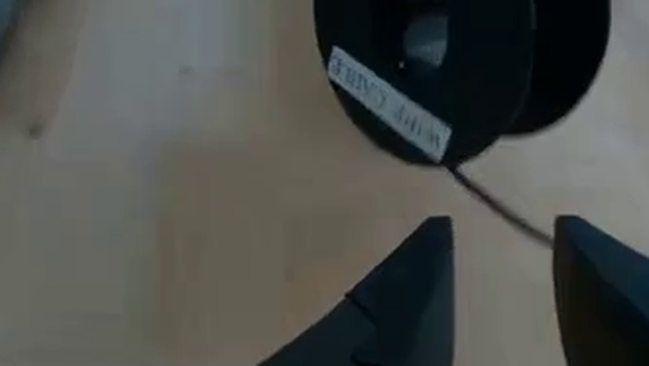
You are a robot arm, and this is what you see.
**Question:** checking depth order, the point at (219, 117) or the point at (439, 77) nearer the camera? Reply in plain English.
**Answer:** Depth-wise, of the point at (219, 117) and the point at (439, 77), the nearer is the point at (439, 77).

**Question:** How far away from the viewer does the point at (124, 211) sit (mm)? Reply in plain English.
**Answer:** The point at (124, 211) has a depth from the camera of 239 millimetres.

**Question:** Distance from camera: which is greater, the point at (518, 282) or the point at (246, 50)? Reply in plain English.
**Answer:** Of the point at (518, 282) and the point at (246, 50), the more distant from the viewpoint is the point at (246, 50).

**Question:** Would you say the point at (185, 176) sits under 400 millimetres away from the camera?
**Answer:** Yes.

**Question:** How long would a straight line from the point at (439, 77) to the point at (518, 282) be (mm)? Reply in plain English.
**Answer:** Between the point at (439, 77) and the point at (518, 282), the distance is 119 millimetres.

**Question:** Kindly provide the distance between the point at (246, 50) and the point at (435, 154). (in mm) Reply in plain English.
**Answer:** The straight-line distance between the point at (246, 50) and the point at (435, 154) is 192 millimetres.

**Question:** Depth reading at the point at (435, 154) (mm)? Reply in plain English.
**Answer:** The camera is separated from the point at (435, 154) by 148 millimetres.

